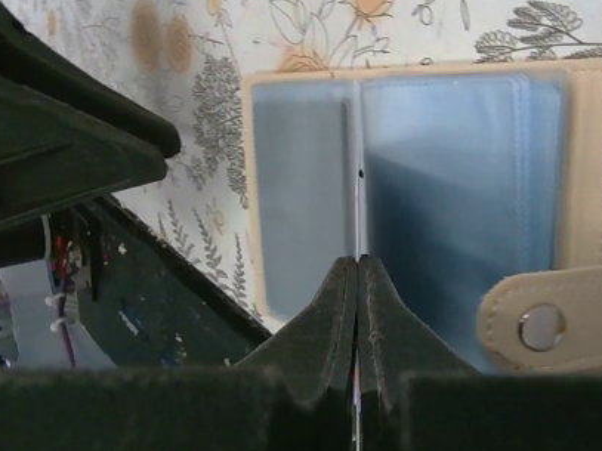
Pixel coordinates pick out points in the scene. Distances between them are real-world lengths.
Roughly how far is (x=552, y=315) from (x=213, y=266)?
21.8cm

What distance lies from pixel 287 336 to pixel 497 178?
8.0 cm

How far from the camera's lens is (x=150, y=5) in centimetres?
31.5

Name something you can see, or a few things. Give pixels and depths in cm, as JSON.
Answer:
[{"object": "holder", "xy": [482, 187], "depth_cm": 15.0}]

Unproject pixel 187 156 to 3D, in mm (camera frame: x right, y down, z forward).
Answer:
(-59, -37, 311)

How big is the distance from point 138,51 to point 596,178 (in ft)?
0.914

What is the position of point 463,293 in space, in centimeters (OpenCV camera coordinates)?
(4.6, 1.9, 16.1)

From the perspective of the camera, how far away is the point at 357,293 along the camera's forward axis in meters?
0.116

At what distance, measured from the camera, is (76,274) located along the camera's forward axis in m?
0.507

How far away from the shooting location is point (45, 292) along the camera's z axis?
0.636 metres

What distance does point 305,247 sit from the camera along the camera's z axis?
0.224 metres

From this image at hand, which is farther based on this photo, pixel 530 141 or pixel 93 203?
pixel 93 203

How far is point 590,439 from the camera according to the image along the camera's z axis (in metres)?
0.030

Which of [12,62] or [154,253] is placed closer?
[12,62]

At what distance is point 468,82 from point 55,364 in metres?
0.621

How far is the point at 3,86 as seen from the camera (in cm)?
21.9

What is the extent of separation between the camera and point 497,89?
0.463ft

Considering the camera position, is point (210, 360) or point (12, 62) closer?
point (12, 62)
